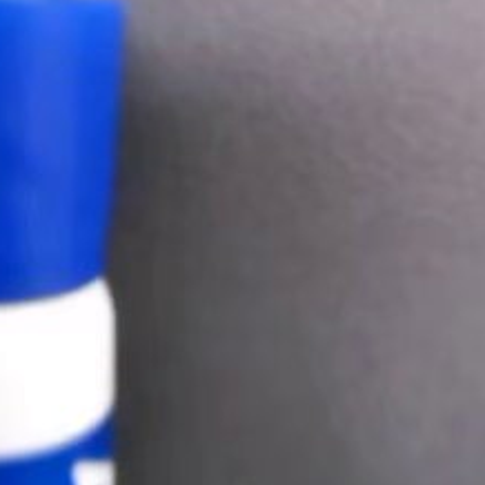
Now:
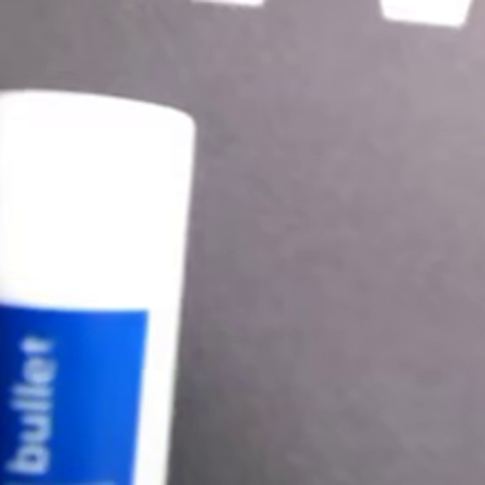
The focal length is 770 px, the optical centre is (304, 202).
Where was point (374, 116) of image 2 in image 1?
[442, 52]
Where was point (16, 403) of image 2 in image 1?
moved
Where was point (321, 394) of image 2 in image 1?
[407, 362]
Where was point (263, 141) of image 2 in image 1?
[314, 97]
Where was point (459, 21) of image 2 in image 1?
out of view
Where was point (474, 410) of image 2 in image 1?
out of view
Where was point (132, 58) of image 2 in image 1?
[149, 19]
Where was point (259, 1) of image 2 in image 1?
out of view
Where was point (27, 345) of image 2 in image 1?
moved
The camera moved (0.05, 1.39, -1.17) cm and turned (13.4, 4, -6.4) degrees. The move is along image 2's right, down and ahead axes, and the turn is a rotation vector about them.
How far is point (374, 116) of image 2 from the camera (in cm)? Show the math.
Match in image 1: (442, 52)
Lens distortion: small
Without the rotation = (442, 52) rotated by (-13.4, -4, 6.4) degrees = (391, 247)
Disparity in y = 247 − 116 = 131 px
Pixels from centre = 247 − 202 = 45 px
Depth = (focal length × move down − pixels from centre × move ahead) / disparity = (770 × 1.39 − 45 × (-1.17)) / 131 = (1070.3 − (-52.65)) / 131 = 1122.95 / 131 = 8.6 cm
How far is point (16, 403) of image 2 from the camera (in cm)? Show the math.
Match in image 1: it moved, so can't triangulate
Depth ≈ 6.3 cm
